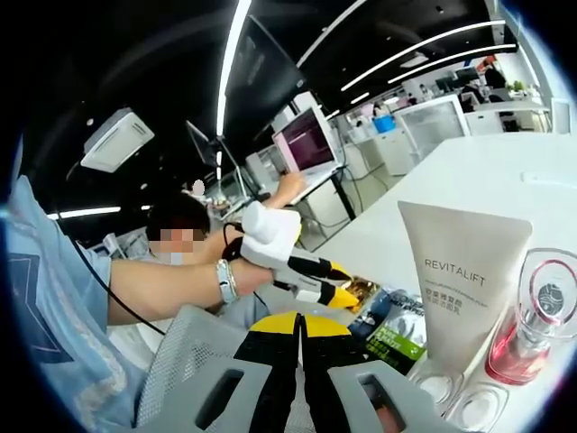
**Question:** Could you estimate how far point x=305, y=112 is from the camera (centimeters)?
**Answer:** 61.9

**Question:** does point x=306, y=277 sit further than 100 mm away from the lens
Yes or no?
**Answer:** Yes

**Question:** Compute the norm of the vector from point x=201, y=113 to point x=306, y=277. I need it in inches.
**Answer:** 125.1

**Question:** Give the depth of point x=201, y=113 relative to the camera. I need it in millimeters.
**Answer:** 2315

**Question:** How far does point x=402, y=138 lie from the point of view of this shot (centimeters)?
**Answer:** 219.8

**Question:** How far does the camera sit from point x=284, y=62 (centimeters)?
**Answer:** 40.8

